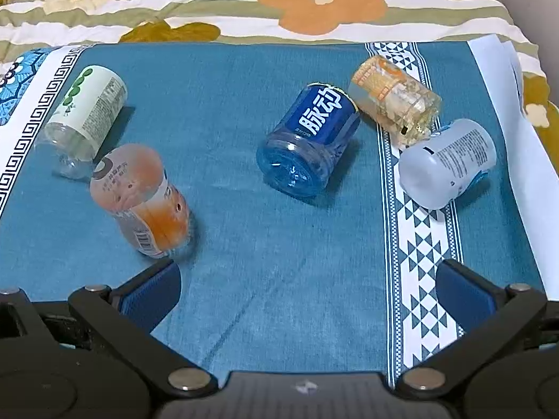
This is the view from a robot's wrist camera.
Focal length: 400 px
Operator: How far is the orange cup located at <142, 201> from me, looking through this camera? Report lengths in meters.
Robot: 0.259 m
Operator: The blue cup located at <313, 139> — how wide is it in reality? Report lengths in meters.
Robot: 0.061 m
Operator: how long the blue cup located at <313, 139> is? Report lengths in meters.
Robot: 0.106 m
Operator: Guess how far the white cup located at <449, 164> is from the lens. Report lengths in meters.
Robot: 0.314 m
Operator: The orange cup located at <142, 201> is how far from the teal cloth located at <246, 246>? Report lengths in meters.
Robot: 0.106 m
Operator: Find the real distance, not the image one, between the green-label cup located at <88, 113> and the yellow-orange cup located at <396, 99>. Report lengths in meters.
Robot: 0.296 m
